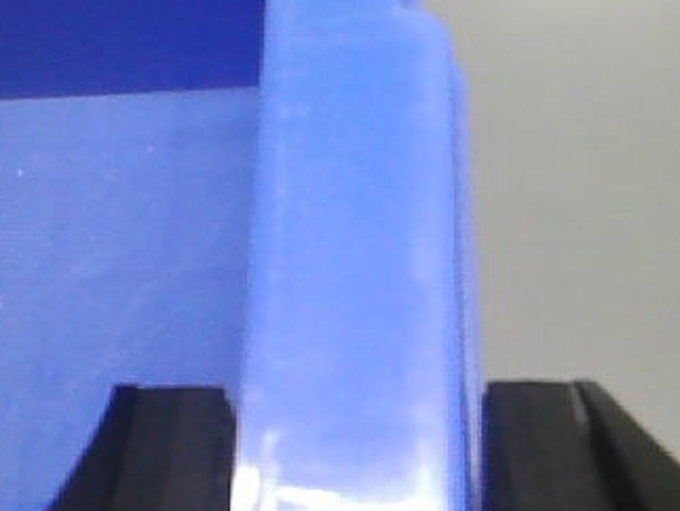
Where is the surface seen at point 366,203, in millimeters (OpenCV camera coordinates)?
(3, -5, 108)

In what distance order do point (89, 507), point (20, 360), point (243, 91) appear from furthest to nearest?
point (243, 91) > point (20, 360) > point (89, 507)

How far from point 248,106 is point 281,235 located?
28.6 centimetres

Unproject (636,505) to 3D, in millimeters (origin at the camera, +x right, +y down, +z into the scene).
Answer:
(25, 21, 91)

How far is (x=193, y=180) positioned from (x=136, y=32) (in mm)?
52

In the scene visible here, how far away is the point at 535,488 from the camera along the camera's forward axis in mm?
96

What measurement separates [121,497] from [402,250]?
0.035m

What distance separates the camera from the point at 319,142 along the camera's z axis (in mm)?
113

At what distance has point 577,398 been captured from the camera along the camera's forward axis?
0.110 meters

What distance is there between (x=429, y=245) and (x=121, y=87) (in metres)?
0.223

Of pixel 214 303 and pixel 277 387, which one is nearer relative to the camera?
pixel 277 387

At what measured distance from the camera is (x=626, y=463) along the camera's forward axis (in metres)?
0.096

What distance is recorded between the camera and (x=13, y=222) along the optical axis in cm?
30.5

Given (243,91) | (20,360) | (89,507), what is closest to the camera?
(89,507)

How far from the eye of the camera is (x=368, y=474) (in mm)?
97

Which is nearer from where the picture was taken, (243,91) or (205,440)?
(205,440)

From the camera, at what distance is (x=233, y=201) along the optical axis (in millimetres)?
340

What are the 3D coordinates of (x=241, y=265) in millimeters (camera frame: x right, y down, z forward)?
(-32, 3, 338)

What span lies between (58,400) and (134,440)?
0.194m

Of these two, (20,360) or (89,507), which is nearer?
(89,507)

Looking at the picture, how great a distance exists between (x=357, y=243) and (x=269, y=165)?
1.5 centimetres

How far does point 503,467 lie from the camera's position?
0.100 m

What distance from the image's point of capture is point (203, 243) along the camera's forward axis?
30.1 centimetres
